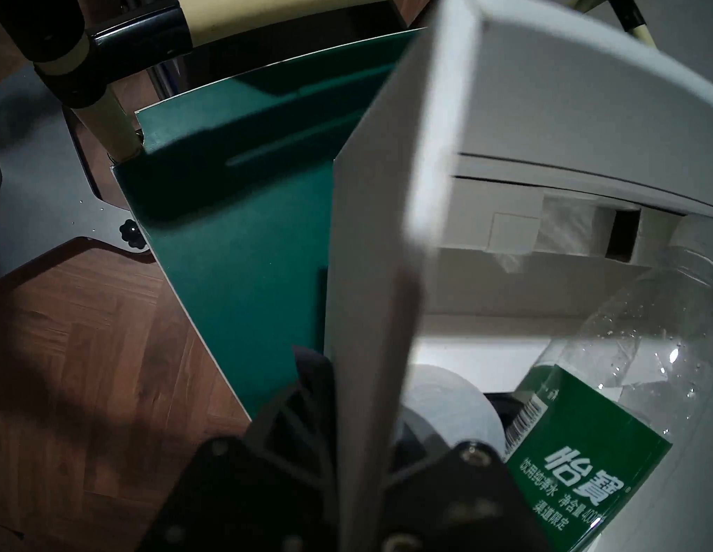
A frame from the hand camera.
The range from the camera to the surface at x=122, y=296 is 35.0 in.
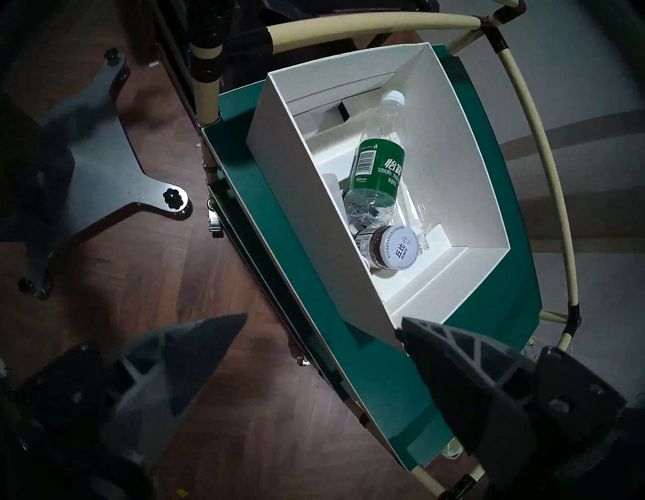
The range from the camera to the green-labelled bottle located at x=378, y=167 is 11.1 in.
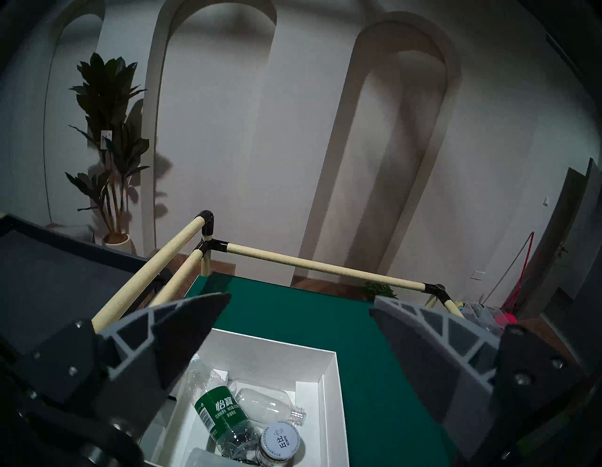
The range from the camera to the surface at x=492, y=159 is 62.3 in.
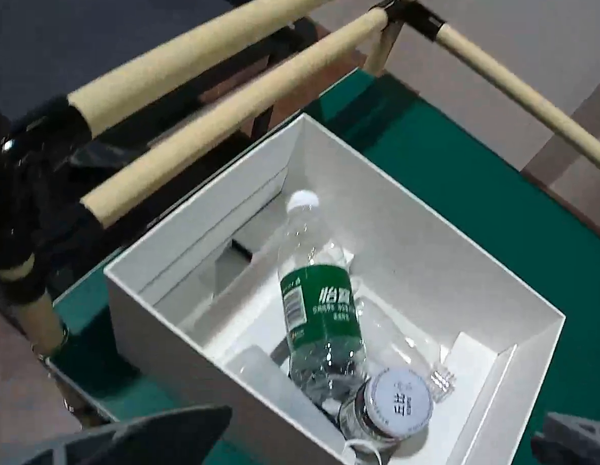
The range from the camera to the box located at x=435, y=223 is 16.3 in.
